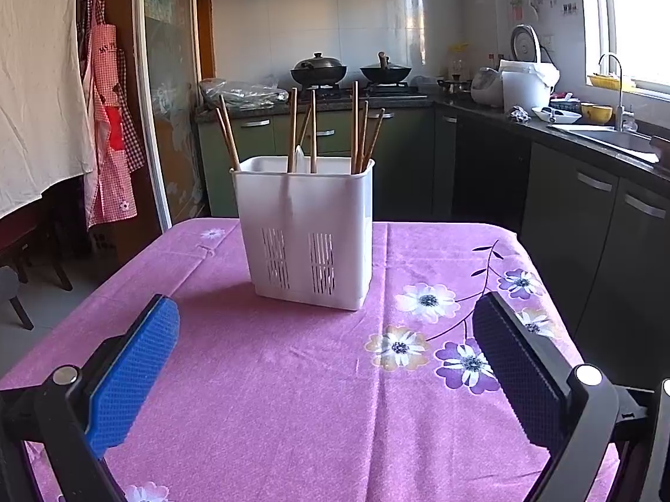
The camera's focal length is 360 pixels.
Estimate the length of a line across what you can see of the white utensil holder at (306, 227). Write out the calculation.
True size ≈ 16.4 cm
Edges: (301, 301), (303, 157)
Size in pixels = √((303 − 301)² + (301 − 157)²) = 144 px
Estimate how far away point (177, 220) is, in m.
1.527
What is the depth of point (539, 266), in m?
1.016
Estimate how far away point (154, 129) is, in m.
1.272
